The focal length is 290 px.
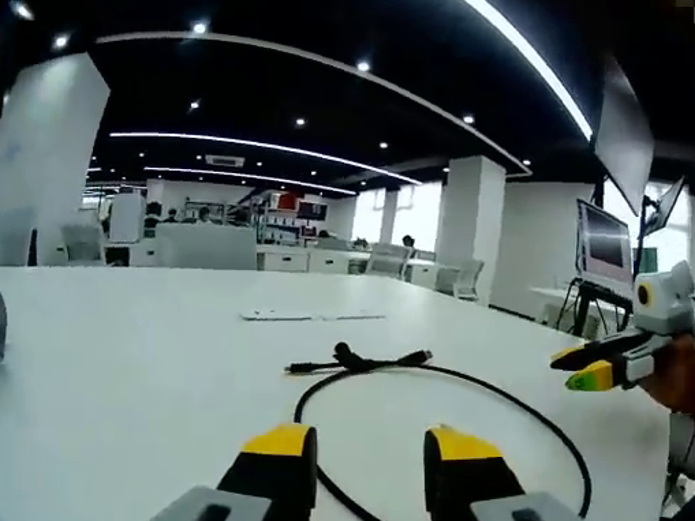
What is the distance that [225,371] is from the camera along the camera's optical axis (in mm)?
285

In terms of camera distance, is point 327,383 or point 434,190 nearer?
point 327,383

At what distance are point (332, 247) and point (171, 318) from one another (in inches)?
160.39

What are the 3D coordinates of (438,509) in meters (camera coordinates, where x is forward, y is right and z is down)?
(0.054, 0.024, 0.067)

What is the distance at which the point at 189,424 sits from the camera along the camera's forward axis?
0.18 m

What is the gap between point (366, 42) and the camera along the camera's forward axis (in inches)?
86.27

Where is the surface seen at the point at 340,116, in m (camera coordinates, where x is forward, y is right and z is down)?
(3.906, -0.123, -2.141)

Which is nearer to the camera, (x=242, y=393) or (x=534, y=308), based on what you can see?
(x=242, y=393)

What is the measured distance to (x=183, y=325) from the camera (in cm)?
40.2

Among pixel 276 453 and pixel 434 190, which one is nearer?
pixel 276 453

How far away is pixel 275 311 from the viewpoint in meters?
0.54

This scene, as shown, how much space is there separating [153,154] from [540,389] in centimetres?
711.8

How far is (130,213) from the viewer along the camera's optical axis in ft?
5.98

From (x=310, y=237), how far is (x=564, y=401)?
5252 mm

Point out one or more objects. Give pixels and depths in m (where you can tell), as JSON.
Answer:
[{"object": "charging cable", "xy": [549, 426]}, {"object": "flat white strip", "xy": [303, 315], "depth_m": 0.539}]

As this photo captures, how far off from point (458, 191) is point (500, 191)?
765 millimetres

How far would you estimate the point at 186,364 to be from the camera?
0.919 feet

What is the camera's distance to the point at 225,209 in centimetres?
566.8
